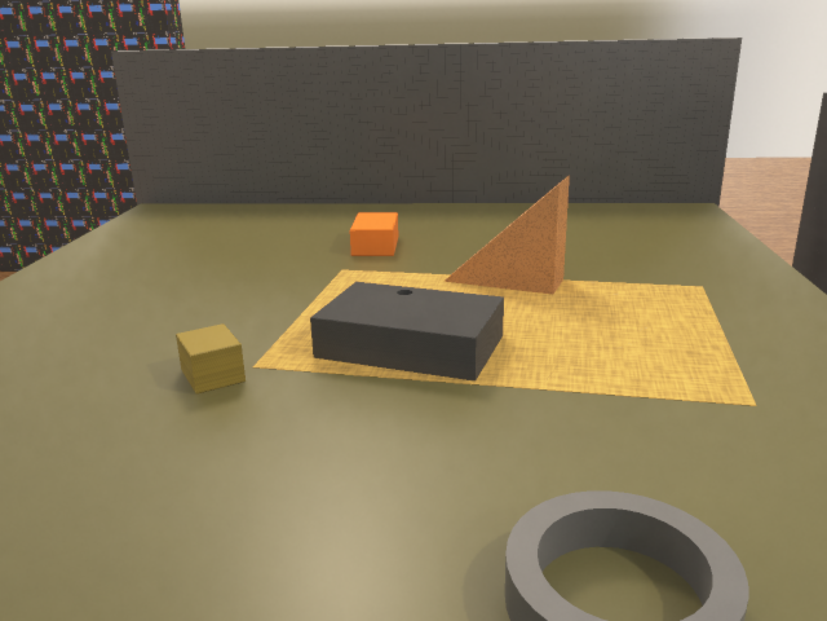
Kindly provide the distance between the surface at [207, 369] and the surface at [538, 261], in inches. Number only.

13.0

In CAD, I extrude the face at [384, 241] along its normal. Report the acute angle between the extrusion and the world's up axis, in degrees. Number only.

90

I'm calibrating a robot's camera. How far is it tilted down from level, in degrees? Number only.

22

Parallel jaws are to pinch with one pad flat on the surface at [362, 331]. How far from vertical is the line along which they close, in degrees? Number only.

90

